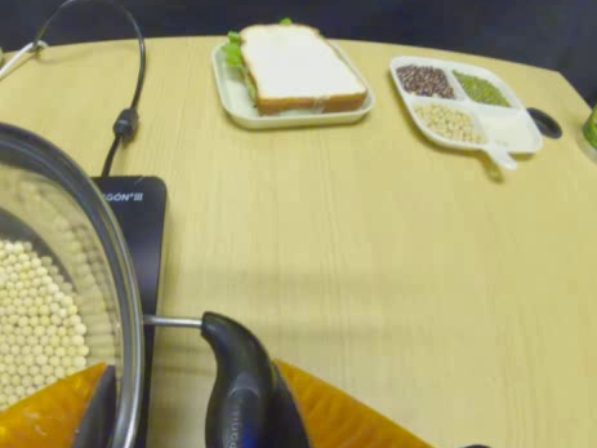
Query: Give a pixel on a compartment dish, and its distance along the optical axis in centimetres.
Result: (x=463, y=98), 42.0 cm
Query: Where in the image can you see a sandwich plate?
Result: (x=293, y=72)
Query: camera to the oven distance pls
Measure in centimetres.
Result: This photo doesn't show any oven.
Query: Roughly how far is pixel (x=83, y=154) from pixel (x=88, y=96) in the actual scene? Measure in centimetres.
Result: Roughly 10.4 cm.
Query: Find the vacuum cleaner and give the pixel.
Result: I don't see any vacuum cleaner in this image.
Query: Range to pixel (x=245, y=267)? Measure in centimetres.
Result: Roughly 28.9 cm.
